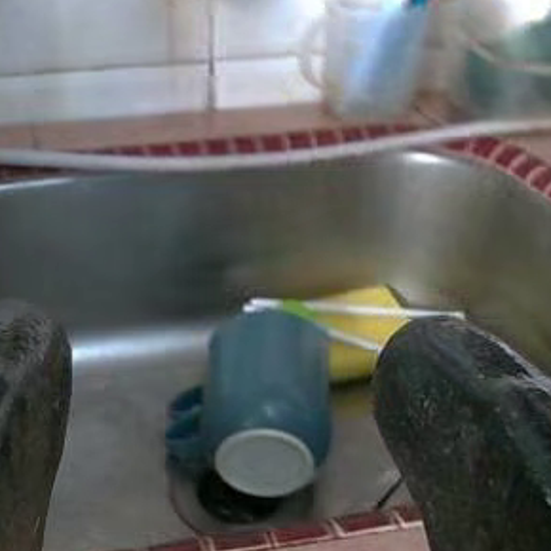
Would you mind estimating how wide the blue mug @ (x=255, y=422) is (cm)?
7.8 cm.
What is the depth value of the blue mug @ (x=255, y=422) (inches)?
16.9 in.
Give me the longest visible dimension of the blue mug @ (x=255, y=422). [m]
0.114 m.
